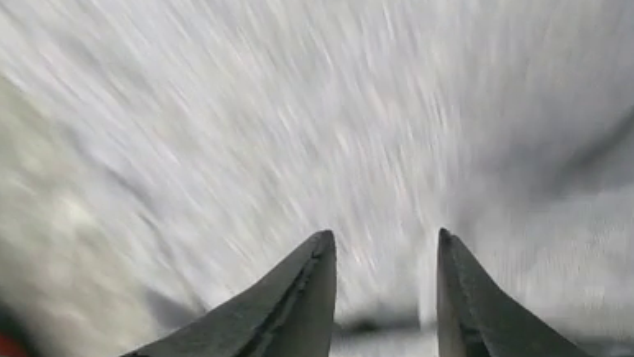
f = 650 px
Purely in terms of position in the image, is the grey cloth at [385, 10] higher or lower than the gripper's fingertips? higher
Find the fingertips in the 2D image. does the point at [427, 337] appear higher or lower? lower
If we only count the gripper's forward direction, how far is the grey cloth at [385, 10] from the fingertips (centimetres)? 6.4cm
